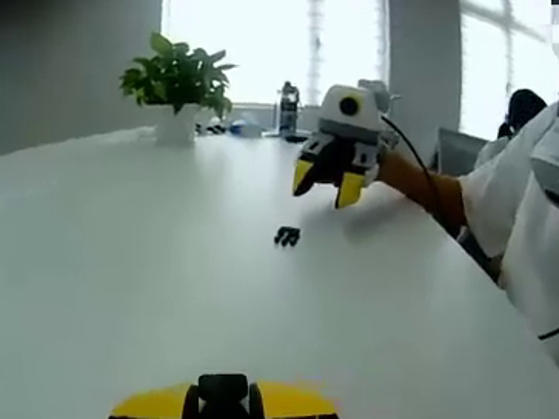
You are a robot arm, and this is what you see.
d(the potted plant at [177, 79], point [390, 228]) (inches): 32.8
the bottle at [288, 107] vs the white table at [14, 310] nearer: white table
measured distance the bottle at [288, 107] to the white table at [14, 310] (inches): 52.1
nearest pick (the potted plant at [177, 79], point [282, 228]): point [282, 228]
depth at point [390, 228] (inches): 14.8
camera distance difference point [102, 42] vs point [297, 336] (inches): 80.4
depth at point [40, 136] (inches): 94.3
